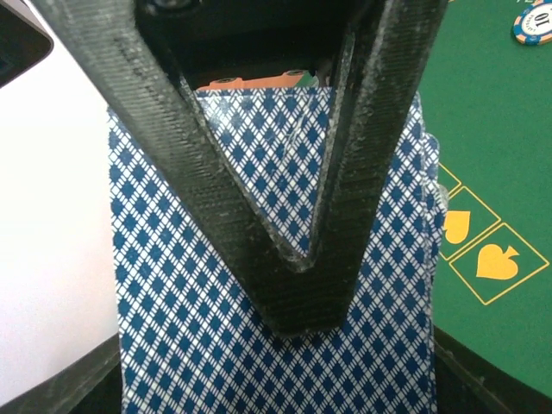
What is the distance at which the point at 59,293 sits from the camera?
575 millimetres

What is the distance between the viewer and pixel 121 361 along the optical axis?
0.204 feet

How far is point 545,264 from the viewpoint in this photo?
25.0cm

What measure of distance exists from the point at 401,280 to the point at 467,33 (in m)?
0.37

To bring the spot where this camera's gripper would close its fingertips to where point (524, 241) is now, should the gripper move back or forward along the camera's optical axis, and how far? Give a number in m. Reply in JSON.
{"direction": "forward", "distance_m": 0.167}

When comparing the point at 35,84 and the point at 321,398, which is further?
the point at 35,84

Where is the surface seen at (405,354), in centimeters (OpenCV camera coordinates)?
(2.6, 2.9, 6.6)

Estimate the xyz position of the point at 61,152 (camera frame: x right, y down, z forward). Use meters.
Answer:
(-0.351, -0.093, 0.555)

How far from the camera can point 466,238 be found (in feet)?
0.95

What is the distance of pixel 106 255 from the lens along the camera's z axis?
0.63m

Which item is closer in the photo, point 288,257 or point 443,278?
point 288,257

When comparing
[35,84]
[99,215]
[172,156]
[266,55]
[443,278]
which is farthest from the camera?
[99,215]

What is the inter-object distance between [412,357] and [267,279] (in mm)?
32

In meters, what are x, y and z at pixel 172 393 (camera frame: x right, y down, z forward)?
(-0.019, 0.036, 0.064)

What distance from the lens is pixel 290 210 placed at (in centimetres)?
6.8

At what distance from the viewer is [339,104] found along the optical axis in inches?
2.45

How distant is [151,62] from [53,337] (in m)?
0.69

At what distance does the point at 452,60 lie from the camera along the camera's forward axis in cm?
33.7

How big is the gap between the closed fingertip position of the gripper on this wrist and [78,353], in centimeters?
66.9

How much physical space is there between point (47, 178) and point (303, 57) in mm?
597

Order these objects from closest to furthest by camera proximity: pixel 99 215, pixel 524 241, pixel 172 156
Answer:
pixel 172 156 < pixel 524 241 < pixel 99 215

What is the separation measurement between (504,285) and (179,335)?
28.4 centimetres

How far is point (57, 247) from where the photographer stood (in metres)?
0.57

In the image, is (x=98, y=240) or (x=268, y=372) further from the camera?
(x=98, y=240)

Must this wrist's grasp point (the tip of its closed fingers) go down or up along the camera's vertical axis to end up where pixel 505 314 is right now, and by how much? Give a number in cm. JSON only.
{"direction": "down", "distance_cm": 4.7}

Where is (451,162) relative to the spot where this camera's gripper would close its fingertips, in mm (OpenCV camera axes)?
(165, -77, 218)
